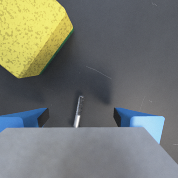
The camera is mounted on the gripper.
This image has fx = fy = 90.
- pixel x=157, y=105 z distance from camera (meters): 0.131
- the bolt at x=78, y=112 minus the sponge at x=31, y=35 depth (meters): 0.050
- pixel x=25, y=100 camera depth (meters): 0.135
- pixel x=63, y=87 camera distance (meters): 0.129
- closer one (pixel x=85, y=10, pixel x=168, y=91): pixel x=85, y=10
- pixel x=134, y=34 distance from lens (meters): 0.110
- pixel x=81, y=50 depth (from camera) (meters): 0.116
